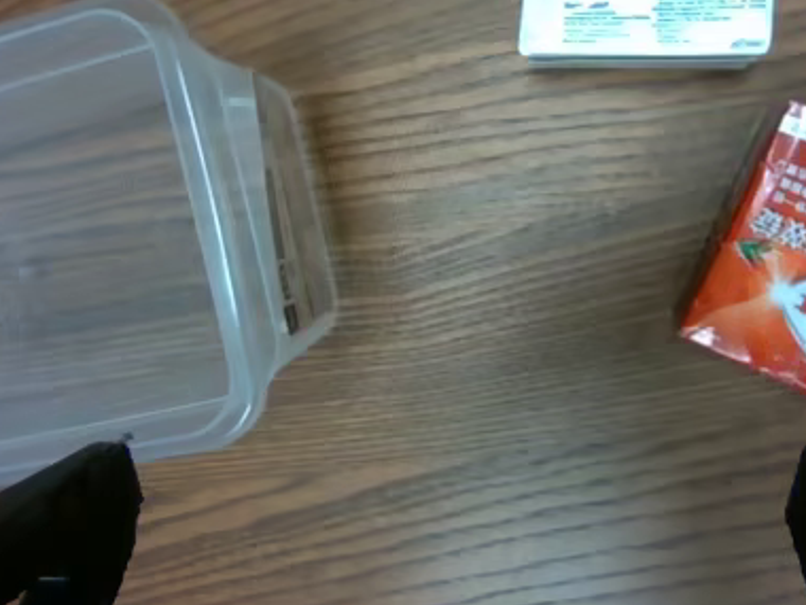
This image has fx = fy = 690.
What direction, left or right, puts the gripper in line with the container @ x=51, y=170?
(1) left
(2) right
1
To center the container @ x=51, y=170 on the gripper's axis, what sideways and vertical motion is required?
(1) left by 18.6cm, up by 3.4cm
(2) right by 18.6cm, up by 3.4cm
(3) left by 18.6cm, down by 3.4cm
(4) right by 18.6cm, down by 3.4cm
3
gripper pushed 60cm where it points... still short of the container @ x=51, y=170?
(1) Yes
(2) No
2
